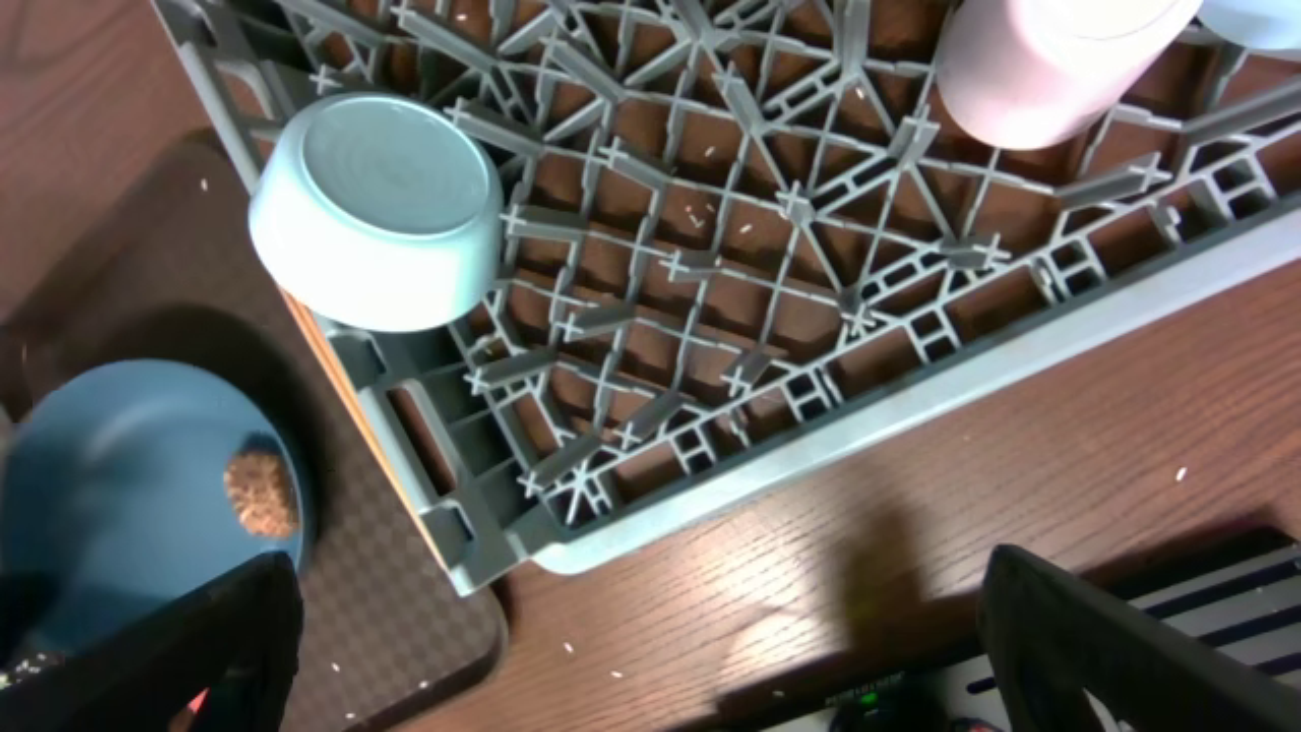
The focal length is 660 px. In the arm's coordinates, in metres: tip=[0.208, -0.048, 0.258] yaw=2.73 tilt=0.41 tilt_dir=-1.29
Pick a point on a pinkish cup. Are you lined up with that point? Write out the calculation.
Pinkish cup: pixel (1037, 59)
Where the gripper would land: (780, 376)
Gap right in the image ≈ 0.088 m
Gap up in the image ≈ 0.120 m
Image right, in the arm's axes = (cos(yaw), sin(yaw)) = (cos(2.73), sin(2.73)) = (-0.916, 0.400)
Image up, in the arm's axes = (-sin(yaw), cos(yaw)) = (-0.400, -0.916)
Move = gap right × image right + gap up × image up = 0.088 × (-0.916, 0.400) + 0.120 × (-0.400, -0.916) = (-0.129, -0.075) m
Goal = tip + move = (0.208, -0.048) + (-0.129, -0.075) = (0.079, -0.123) m
Distance to move = √((-0.129)² + (-0.075)²) = 0.149 m
Lined up (within 0.02 m)? 0.149 ≥ 0.02, so no
